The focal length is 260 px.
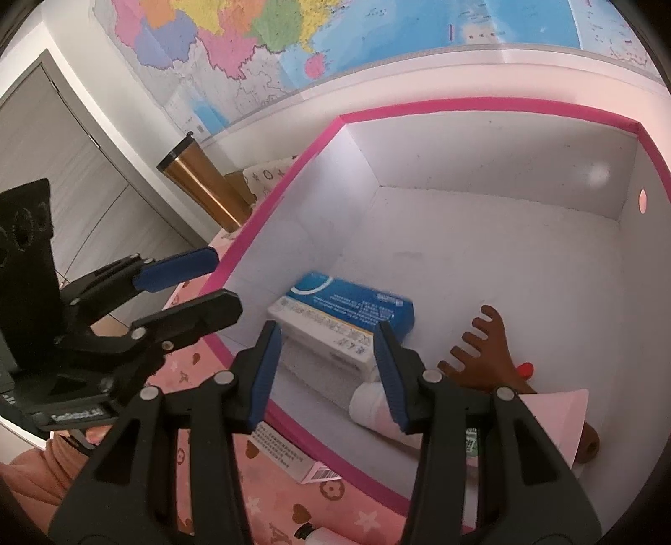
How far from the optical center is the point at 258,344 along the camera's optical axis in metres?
0.096

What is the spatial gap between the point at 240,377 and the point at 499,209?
244 mm

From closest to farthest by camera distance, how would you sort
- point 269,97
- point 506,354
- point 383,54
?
point 506,354 < point 383,54 < point 269,97

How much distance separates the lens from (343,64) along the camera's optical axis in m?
0.213

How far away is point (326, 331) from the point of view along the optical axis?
19.2 centimetres

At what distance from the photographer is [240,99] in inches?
13.38

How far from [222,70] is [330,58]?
0.651ft

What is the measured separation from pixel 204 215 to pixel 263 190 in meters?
0.912

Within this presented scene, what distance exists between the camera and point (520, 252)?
6.62 inches

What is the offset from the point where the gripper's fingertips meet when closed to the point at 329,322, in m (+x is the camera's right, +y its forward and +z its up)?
(0.002, 0.067, -0.009)

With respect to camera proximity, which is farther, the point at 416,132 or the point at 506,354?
the point at 416,132

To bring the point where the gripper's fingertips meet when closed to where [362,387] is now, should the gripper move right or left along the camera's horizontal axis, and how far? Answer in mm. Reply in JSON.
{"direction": "right", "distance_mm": 23}

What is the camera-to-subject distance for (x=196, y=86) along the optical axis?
0.353 metres

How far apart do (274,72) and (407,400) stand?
35.9cm

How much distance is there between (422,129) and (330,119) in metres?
0.141

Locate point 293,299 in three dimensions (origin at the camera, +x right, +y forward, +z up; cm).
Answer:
(-2.8, 22.7, -3.2)

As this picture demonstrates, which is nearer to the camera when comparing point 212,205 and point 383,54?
point 383,54

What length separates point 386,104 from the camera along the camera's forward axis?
0.767ft

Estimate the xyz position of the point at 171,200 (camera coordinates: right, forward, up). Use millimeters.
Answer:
(-829, 1181, 339)

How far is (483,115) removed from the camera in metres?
0.149

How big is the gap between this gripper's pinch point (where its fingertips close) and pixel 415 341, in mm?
87

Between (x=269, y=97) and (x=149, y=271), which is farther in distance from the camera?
(x=269, y=97)

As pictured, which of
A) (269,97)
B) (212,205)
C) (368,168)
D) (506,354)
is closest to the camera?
(506,354)

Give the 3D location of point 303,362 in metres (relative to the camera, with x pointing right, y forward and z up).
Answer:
(-0.020, 0.217, -0.088)

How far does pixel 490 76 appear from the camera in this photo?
0.141 metres

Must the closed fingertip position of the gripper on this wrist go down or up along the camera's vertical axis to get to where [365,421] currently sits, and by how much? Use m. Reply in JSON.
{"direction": "down", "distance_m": 0.061}

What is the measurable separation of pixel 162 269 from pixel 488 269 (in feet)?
0.775
